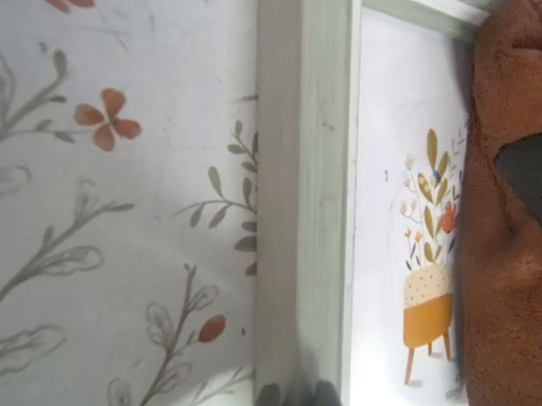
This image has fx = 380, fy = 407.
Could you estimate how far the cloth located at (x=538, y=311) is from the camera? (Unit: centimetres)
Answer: About 12.4 centimetres
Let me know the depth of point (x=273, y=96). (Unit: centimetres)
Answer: About 9.7 centimetres
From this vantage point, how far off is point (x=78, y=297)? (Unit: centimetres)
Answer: About 8.5 centimetres
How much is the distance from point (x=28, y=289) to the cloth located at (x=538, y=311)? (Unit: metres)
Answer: About 0.149 metres
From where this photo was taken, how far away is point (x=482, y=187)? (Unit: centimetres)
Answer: About 13.9 centimetres
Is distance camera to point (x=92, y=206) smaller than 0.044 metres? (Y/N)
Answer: N
